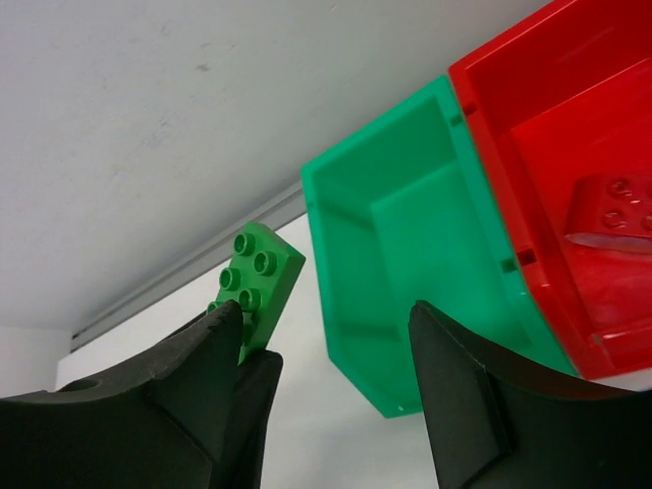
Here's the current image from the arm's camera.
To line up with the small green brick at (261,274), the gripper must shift left.
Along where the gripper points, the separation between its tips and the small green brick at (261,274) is 0.4 inches.
